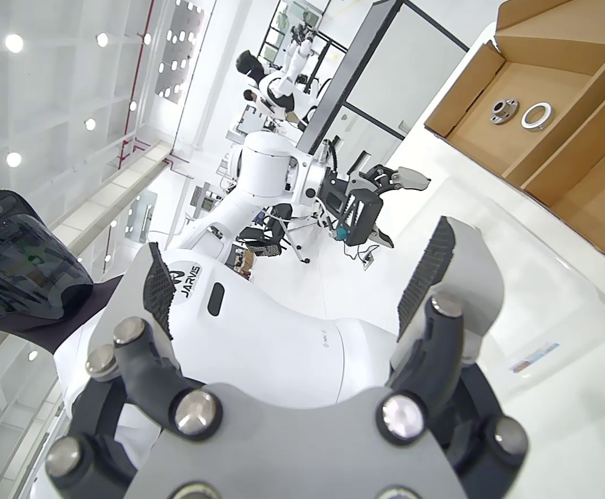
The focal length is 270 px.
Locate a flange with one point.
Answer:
(503, 110)

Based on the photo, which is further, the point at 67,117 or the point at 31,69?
the point at 67,117

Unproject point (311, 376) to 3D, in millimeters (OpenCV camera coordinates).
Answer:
(10, 215, 481)

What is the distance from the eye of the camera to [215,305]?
450 millimetres

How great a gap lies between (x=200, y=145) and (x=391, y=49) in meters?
5.178

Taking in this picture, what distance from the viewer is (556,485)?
0.933 ft

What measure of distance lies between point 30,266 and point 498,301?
1.826 feet

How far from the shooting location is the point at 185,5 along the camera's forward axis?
4054 mm

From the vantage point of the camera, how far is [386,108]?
97.4 centimetres

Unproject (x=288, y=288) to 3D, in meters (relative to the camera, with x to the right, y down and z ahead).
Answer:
(-0.241, 0.522, 3.733)

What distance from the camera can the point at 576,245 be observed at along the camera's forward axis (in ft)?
1.130

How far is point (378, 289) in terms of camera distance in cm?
192.5

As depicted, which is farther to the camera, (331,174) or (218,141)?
(218,141)

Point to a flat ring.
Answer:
(536, 114)

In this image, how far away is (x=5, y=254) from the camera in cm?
36.9

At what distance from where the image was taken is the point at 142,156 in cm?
506.2

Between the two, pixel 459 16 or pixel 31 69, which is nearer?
pixel 459 16

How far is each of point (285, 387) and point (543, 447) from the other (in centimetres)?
34.2

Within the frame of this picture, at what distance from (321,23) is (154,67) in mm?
2912
